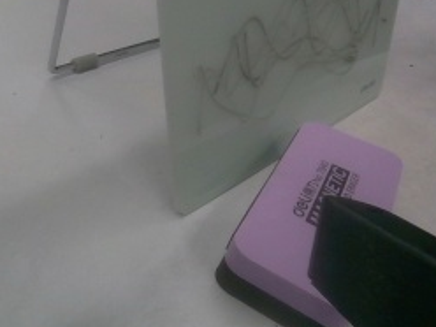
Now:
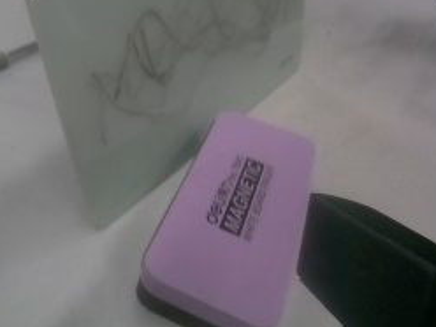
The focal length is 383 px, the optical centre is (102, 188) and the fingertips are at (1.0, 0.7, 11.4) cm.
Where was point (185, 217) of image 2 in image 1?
[272, 207]
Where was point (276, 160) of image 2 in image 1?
[362, 169]
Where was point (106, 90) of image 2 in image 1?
[207, 84]
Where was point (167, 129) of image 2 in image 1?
[253, 131]
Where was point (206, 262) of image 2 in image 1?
[293, 249]
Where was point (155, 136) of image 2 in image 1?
[242, 135]
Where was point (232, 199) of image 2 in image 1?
[318, 198]
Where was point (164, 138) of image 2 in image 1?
[249, 139]
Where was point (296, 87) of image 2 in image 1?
[377, 111]
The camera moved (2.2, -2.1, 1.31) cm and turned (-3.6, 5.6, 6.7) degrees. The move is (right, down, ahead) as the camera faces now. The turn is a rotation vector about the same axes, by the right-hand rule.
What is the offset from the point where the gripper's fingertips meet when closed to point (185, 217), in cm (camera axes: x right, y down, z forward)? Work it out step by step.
Match in image 1: (272, 207)
Lens distortion: small
Corrected for the turn = (272, 207) rotated by (3.6, -5.6, -6.7) degrees = (229, 166)
Parallax in y = 166 - 217 = -51 px
Pixels from centre = 166 - 188 = -22 px
Depth = (focal length * move down - pixels from centre * move ahead) / parallax = (383 * (-2.1) - (-22) * 1.31) / (-51) = (-804.3 - (-28.82)) / (-51) = -775.48 / (-51) = 15.2 cm
Right of the camera = (x - centre x) * depth / focal length = (185 - 102) * 15.2 / 383 = 3.3 cm
Down from the camera = (y - centre y) * depth / focal length = (217 - 188) * 15.2 / 383 = 1.2 cm
From the fingertips = (right, down, depth) - fingertips = (3.3, 1.2, 15.2) - (1.0, 0.7, 11.4) = (2.3, 0.5, 3.8) cm
Between the fingers? no
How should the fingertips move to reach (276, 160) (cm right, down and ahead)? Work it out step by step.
Match in image 1: (362, 169)
Lens distortion: small
Corrected for the turn = (362, 169) rotated by (3.6, -5.6, -6.7) degrees = (307, 120)
Parallax in y = 120 - 160 = -40 px
Pixels from centre = 120 - 188 = -68 px
Depth = (focal length * move down - pixels from centre * move ahead) / parallax = (383 * (-2.1) - (-68) * 1.31) / (-40) = (-804.3 - (-89.08)) / (-40) = -715.22 / (-40) = 17.9 cm
Right of the camera = (x - centre x) * depth / focal length = (276 - 102) * 17.9 / 383 = 8.1 cm
Down from the camera = (y - centre y) * depth / focal length = (160 - 188) * 17.9 / 383 = -1.3 cm
From the fingertips = (right, down, depth) - fingertips = (8.1, -1.3, 17.9) - (1.0, 0.7, 11.4) = (7.1, -2.0, 6.5) cm
Between the fingers? no
